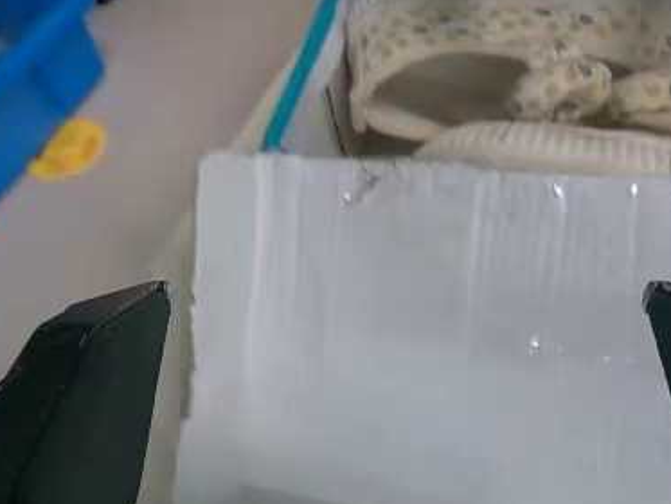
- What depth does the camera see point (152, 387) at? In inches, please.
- 3.7 in
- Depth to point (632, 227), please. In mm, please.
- 189 mm
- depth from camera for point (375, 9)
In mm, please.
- 274 mm
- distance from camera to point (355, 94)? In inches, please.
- 10.8 in
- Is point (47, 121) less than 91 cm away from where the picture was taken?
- yes
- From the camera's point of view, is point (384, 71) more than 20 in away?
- no
